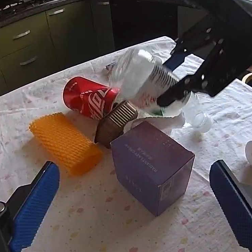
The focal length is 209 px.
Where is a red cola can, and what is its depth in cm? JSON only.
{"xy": [88, 97], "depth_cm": 34.2}
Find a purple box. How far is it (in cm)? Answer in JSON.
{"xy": [151, 164], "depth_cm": 20.1}
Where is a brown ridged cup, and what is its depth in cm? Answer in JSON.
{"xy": [117, 122], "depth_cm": 28.5}
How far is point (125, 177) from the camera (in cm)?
24.1
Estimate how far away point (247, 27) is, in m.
0.18
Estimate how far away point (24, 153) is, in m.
0.32
